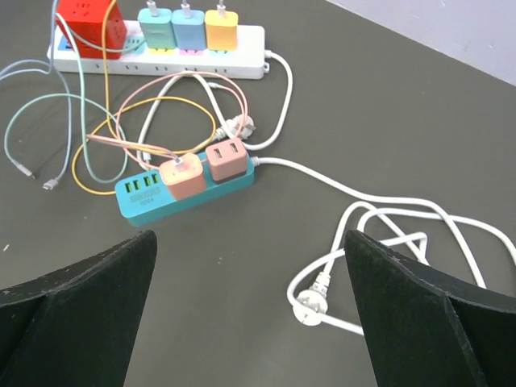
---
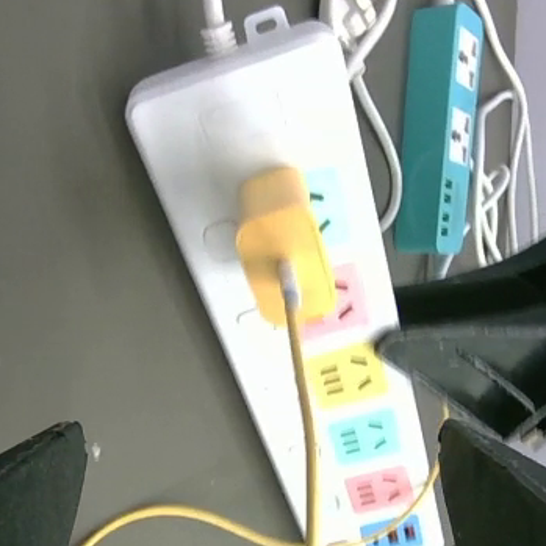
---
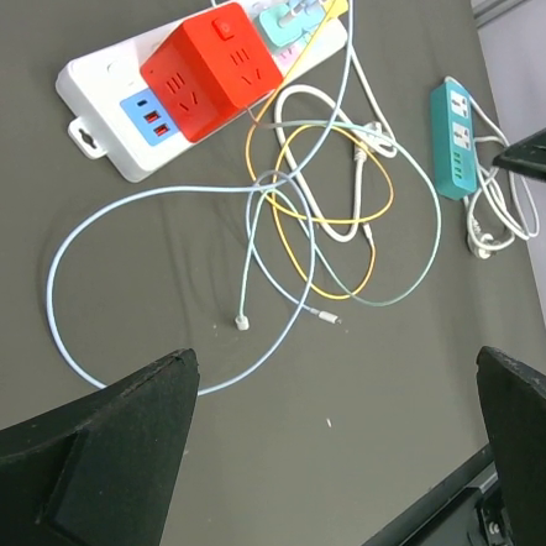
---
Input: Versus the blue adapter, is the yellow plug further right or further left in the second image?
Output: Left
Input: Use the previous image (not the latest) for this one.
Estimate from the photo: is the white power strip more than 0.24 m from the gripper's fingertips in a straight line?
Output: No
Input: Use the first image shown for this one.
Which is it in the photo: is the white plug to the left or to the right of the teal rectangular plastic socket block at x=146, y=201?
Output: Right
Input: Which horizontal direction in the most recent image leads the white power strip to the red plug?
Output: Right
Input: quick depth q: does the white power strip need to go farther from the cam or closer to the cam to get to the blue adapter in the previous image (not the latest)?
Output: Farther
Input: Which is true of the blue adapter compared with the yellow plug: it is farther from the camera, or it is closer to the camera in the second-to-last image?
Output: Farther
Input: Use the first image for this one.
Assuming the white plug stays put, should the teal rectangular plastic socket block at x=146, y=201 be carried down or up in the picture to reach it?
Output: Down
